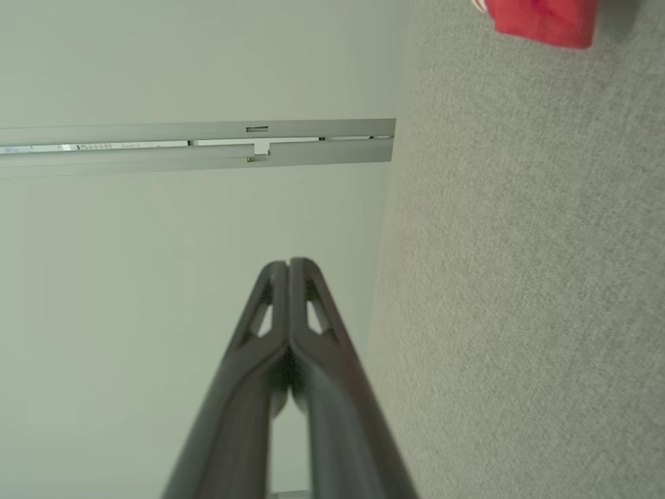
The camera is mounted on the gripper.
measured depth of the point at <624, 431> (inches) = 7.2
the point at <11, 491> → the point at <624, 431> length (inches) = 51.0
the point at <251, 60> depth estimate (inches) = 25.9
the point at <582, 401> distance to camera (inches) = 8.0
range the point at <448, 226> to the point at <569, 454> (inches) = 5.5
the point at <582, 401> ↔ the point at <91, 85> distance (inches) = 26.4
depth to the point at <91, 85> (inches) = 24.5
